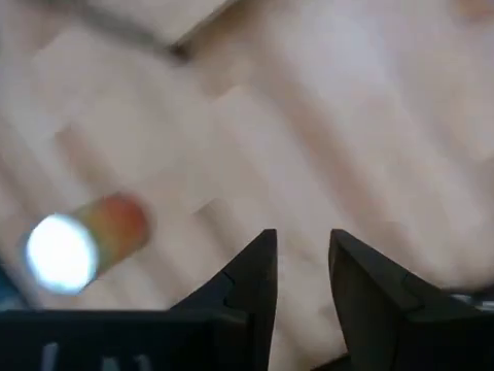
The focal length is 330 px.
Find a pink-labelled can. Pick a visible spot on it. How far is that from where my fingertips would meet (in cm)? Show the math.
Where the fingertips would meet: pixel (304, 243), depth ≈ 10.9 cm
Pink-labelled can: pixel (79, 241), depth ≈ 26.4 cm
Ahead = object depth - fingertip depth = 26.4 - 10.9 = 15.5 cm
Right of the fingertips ≈ -16.4 cm
Down from the fingertips ≈ 2.5 cm
Total distance = sqrt(ahead^2 + right^2 + down^2) = sqrt(15.5^2 + (-16.4)^2 + 2.5^2) = 22.7 cm
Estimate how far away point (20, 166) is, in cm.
36.8
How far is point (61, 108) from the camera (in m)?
0.349
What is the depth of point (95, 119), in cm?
34.6
